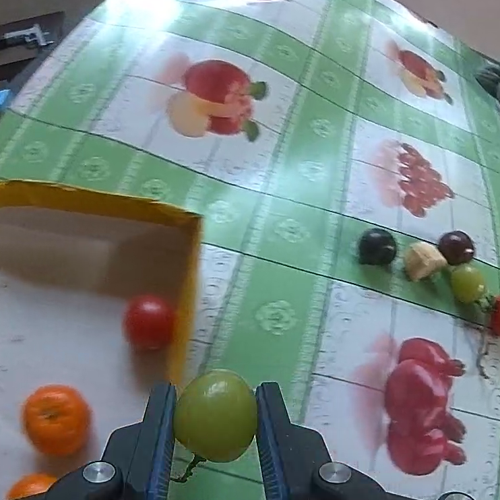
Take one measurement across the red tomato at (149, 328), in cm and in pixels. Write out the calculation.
Actual span ≈ 3.2 cm
Edge pixels: (149, 294), (149, 354)
Span in the image = 354 - 294 = 60 px
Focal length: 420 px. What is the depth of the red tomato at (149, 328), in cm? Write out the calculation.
Distance = focal length * actual span / span in the image = 420 * 3.2 / 60 = 22.4 cm
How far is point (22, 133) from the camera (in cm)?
28.7
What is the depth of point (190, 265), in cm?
21.8
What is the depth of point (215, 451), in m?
0.110
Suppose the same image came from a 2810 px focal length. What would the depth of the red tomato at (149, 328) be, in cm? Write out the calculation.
Distance = focal length * actual span / span in the image = 2810 * 3.2 / 60 = 149.9 cm
